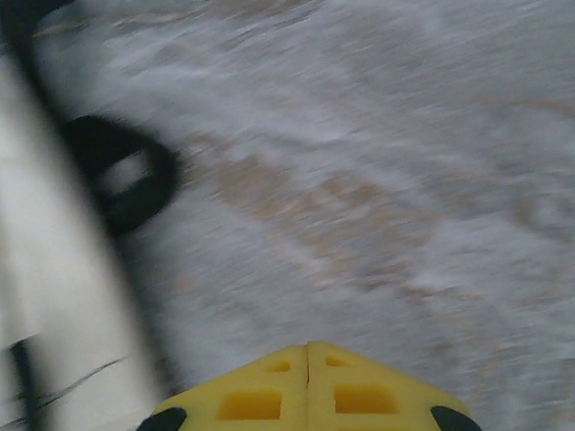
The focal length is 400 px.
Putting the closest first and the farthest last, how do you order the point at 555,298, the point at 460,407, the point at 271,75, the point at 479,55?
the point at 460,407 < the point at 555,298 < the point at 479,55 < the point at 271,75

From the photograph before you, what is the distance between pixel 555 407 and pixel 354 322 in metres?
0.076

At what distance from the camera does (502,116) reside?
0.157 metres

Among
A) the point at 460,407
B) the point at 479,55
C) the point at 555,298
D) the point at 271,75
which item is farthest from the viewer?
the point at 271,75

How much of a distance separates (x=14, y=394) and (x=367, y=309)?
13.7cm

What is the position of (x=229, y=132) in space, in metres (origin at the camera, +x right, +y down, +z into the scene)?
(-0.026, -0.038, 0.185)

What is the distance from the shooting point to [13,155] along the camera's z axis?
168 mm

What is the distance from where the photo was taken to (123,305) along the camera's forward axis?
0.158 metres

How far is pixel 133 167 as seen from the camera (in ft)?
0.622

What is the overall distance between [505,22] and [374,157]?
7.9cm

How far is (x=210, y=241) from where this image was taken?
17.8cm

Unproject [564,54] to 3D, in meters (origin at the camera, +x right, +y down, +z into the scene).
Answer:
(0.112, -0.065, 0.154)

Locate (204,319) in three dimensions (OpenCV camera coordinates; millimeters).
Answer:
(-36, 45, 173)

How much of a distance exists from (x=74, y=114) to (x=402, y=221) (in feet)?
0.563

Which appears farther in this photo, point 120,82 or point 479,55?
point 120,82

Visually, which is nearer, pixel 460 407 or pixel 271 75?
pixel 460 407

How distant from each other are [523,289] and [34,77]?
0.780 feet

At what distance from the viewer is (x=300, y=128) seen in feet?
0.580

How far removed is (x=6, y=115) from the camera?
17.4 centimetres

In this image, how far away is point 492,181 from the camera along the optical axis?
0.154 m

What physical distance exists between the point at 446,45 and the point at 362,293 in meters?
0.112

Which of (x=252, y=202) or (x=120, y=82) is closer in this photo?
(x=252, y=202)

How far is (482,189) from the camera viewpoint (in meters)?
0.154
